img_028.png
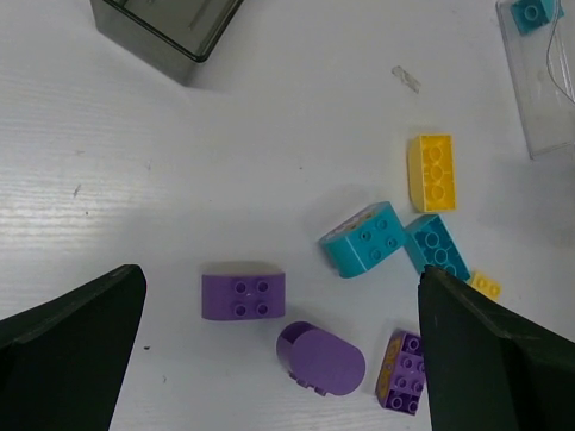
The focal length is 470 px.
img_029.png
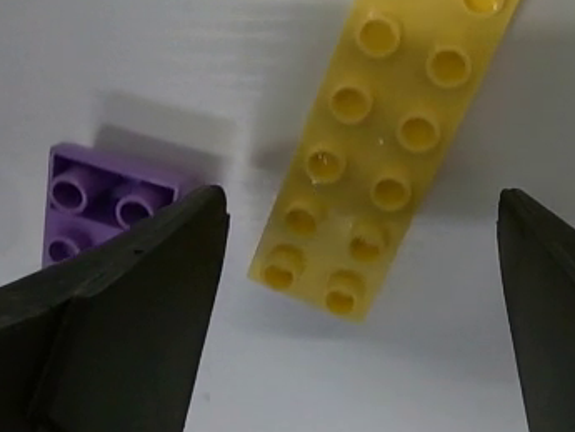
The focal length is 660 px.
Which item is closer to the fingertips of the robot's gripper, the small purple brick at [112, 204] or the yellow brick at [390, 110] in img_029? the yellow brick
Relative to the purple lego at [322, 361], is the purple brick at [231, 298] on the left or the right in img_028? left
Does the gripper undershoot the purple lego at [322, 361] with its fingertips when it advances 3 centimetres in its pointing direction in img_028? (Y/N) Y
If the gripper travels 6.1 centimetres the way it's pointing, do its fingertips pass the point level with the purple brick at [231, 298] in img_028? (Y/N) N
